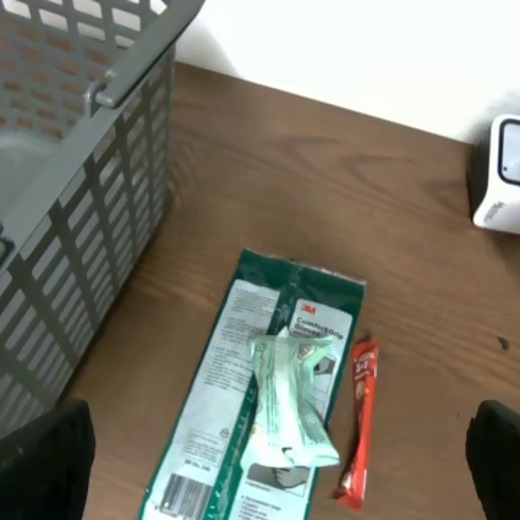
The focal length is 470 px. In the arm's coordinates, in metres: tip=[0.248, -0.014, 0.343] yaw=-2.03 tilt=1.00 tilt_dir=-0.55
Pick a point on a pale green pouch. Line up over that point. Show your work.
Pale green pouch: pixel (289, 439)
Where the gripper would land: (210, 512)
Gap right in the picture ≈ 0.059 m
Gap up in the picture ≈ 0.053 m
Picture right, in the arm's axes = (cos(yaw), sin(yaw)) = (cos(-2.03), sin(-2.03)) = (-0.443, -0.896)
Picture up, in the arm's axes = (-sin(yaw), cos(yaw)) = (0.896, -0.443)
Move = gap right × picture right + gap up × picture up = 0.059 × (-0.443, -0.896) + 0.053 × (0.896, -0.443) = (0.021, -0.076) m
Target = tip + move = (0.248, -0.014) + (0.021, -0.076) = (0.269, -0.090) m
Distance to move = √(0.021² + (-0.076)²) = 0.079 m
Lined up to begin with (within 0.02 m)? 0.079 ≥ 0.02, so no
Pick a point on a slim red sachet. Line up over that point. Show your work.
Slim red sachet: pixel (350, 493)
Where the gripper would land: (210, 512)
Gap right in the picture ≈ 0.116 m
Gap up in the picture ≈ 0.016 m
Picture right, in the arm's axes = (cos(yaw), sin(yaw)) = (cos(-2.03), sin(-2.03)) = (-0.443, -0.896)
Picture up, in the arm's axes = (-sin(yaw), cos(yaw)) = (0.896, -0.443)
Move = gap right × picture right + gap up × picture up = 0.116 × (-0.443, -0.896) + 0.016 × (0.896, -0.443) = (-0.037, -0.111) m
Target = tip + move = (0.248, -0.014) + (-0.037, -0.111) = (0.211, -0.125) m
Distance to move = √((-0.037)² + (-0.111)²) = 0.117 m
Lined up to begin with (within 0.02 m)? 0.117 ≥ 0.02, so no
